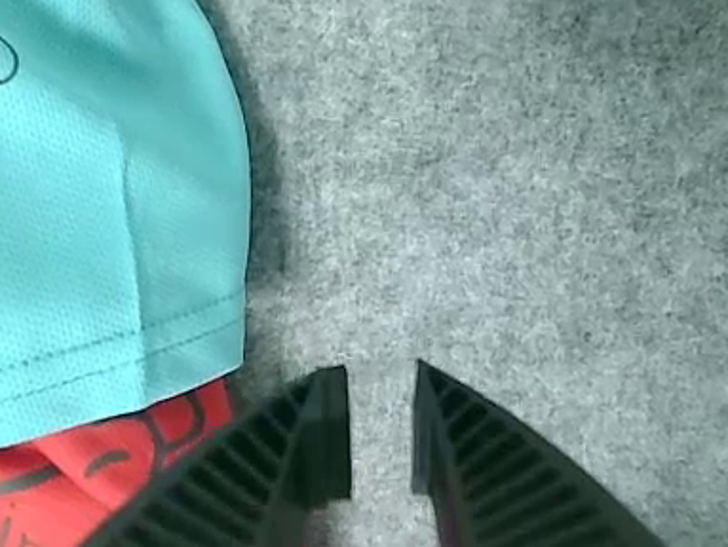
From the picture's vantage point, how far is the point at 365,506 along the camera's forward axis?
0.26 metres

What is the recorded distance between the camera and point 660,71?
224 mm

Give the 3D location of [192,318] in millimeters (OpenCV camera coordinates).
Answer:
(-40, 10, 202)

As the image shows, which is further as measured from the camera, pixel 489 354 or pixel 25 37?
pixel 489 354

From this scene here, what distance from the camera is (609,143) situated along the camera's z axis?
229mm

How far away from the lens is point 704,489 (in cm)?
24.7

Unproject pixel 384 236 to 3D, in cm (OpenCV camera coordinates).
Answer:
(0.6, -1.0, 24.0)

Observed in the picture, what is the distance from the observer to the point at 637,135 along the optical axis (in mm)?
228

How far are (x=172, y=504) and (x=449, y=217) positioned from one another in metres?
0.15

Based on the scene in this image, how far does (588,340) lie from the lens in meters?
0.24

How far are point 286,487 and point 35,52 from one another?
4.85 inches

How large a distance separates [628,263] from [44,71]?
156mm

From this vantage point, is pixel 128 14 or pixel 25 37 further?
pixel 128 14

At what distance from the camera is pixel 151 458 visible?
0.20m

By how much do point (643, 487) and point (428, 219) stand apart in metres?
0.10

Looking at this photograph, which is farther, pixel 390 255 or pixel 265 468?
pixel 390 255

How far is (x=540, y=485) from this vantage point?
109 millimetres
